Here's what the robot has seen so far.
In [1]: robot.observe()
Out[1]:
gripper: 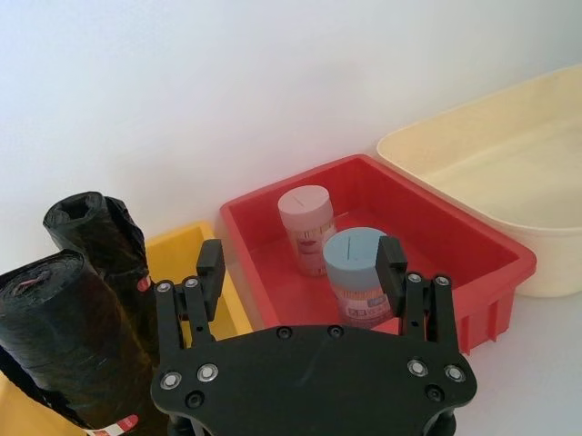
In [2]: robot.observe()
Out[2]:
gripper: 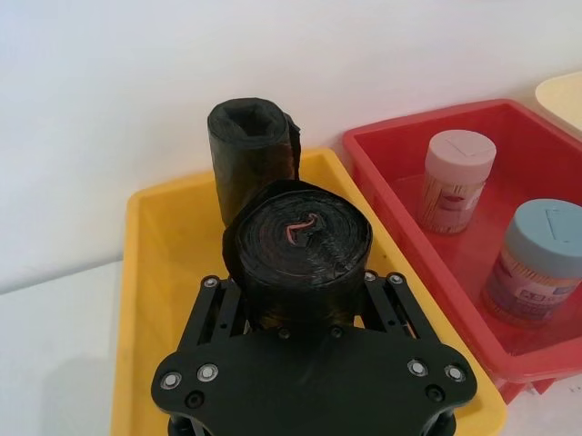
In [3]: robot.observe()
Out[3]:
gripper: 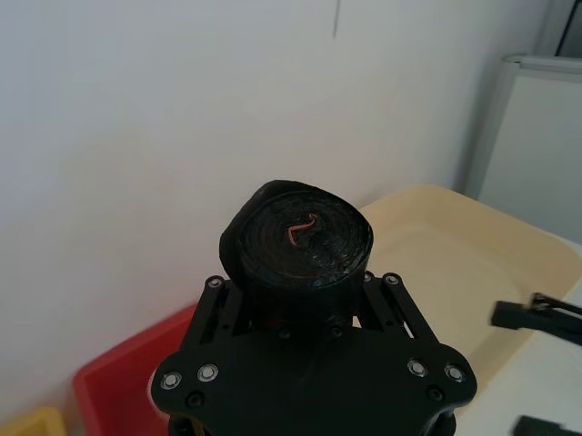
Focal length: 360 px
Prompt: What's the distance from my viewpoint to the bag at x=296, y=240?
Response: From the lens, the bag at x=296, y=240 is about 11.5 centimetres away.

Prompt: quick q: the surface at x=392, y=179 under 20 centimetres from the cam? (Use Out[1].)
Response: No.

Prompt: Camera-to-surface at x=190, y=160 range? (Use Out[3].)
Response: In camera coordinates, the surface at x=190, y=160 has a depth of 32.4 centimetres.

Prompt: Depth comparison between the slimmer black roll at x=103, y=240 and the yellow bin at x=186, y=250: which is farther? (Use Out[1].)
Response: Between the slimmer black roll at x=103, y=240 and the yellow bin at x=186, y=250, the more distant from the lens is the yellow bin.

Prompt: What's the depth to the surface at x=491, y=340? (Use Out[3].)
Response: Measured from the camera, the surface at x=491, y=340 is 41.3 centimetres away.

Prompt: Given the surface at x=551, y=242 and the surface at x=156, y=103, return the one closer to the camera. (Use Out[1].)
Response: When the surface at x=551, y=242 and the surface at x=156, y=103 are compared by distance to the camera, the closer is the surface at x=551, y=242.

